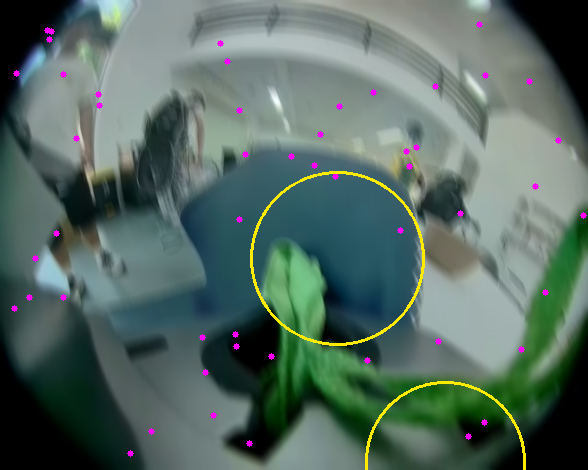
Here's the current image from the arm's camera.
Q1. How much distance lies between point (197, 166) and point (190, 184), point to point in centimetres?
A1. 106.5 cm.

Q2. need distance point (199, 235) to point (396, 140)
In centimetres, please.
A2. 533.1 cm.

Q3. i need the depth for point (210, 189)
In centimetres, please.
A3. 24.7 cm.

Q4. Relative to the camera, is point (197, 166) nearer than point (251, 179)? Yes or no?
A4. No.

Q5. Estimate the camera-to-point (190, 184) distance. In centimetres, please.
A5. 166.8 cm.

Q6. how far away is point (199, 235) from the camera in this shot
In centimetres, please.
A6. 27.8 cm.

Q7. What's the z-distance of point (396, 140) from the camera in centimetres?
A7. 318.7 cm.

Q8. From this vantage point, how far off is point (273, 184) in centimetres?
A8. 17.5 cm.

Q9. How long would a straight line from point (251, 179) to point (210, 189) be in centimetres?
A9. 11.0 cm.

